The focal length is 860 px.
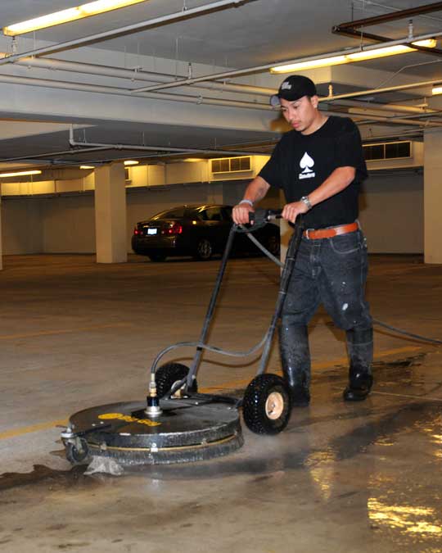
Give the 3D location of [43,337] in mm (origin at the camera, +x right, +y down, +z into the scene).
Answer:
(-1743, 596, 8492)

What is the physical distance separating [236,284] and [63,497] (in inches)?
441

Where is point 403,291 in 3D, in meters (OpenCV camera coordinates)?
(2.67, 0.22, 12.66)

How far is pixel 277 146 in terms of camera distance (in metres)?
5.23

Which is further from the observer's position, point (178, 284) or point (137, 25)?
point (178, 284)

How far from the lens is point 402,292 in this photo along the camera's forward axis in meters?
12.5

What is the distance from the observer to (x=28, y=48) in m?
10.8

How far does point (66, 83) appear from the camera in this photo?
36.9 feet

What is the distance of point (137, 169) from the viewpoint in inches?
1072

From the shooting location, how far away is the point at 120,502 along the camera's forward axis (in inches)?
134

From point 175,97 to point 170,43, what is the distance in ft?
4.37

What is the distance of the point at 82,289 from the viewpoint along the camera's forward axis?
1441cm

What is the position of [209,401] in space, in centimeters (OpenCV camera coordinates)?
(-6, 64, 445)

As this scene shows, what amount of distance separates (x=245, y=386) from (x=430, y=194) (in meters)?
13.8

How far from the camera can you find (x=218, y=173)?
25.2m

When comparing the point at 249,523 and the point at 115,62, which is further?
the point at 115,62

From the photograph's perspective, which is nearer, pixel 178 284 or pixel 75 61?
pixel 75 61

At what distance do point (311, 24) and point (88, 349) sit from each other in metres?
5.03

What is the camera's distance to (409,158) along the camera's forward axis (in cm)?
2197

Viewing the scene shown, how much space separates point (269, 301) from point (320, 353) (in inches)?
174

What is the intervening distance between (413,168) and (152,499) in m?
19.8

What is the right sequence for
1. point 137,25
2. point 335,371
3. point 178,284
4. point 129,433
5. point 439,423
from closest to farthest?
point 129,433 < point 439,423 < point 335,371 < point 137,25 < point 178,284

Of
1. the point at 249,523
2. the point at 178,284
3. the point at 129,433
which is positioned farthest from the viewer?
the point at 178,284
